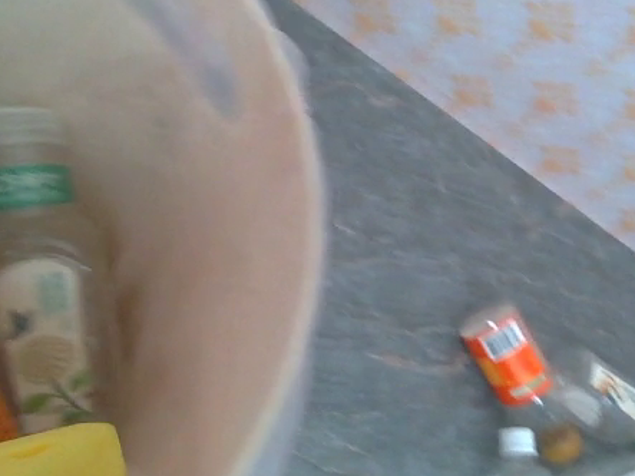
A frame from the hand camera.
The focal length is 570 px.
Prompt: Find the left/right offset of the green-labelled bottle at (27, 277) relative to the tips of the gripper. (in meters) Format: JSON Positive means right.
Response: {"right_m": -0.166}

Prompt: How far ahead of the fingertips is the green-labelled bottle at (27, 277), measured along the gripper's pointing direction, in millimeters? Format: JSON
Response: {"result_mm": 146}

